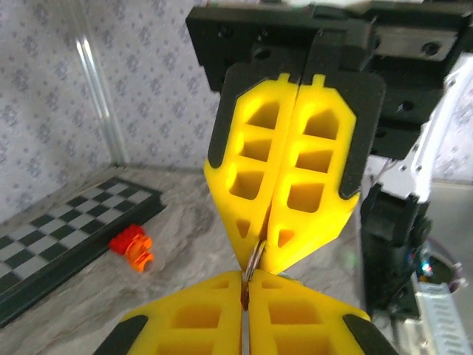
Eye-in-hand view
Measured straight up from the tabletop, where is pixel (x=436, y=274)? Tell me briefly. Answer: Pixel (x=436, y=274) is 0 mm above the tabletop.
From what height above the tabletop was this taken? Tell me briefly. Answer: The camera is 381 mm above the tabletop.
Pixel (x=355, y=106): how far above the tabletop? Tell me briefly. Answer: Measured up from the tabletop, pixel (x=355, y=106) is at 354 mm.
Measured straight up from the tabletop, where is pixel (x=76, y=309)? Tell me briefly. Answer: Pixel (x=76, y=309) is 0 mm above the tabletop.
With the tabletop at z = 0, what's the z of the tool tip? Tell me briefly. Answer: The fingertips are 305 mm off the tabletop.
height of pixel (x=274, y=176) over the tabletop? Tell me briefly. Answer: Relative to the tabletop, the height of pixel (x=274, y=176) is 335 mm.
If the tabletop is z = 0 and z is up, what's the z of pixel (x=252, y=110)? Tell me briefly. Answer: Relative to the tabletop, the height of pixel (x=252, y=110) is 352 mm.
